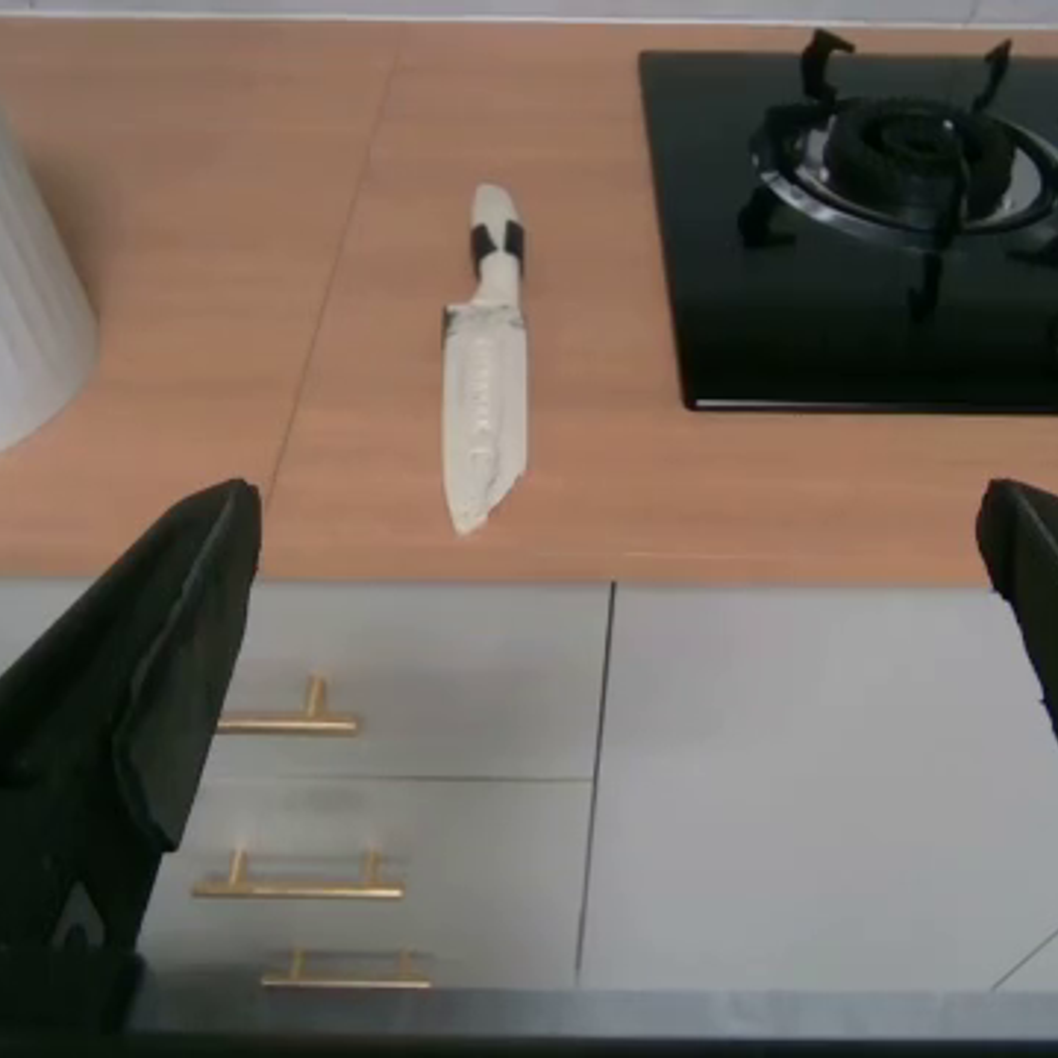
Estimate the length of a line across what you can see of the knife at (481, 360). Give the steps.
True span ≈ 4.3 cm
Endpoints: (445, 360), (527, 360)
Span in the image = 527 − 445 = 82 px
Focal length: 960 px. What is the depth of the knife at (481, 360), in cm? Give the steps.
Distance from the camera = focal length × true span ÷ span in the image = 960 × 4.3 ÷ 82 = 50.3 cm
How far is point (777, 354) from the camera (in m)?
0.526
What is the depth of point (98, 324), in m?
0.523
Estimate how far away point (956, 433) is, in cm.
49.2
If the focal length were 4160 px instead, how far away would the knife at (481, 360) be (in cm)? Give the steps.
Distance from the camera = focal length × true span ÷ span in the image = 4160 × 4.3 ÷ 82 = 218.1 cm
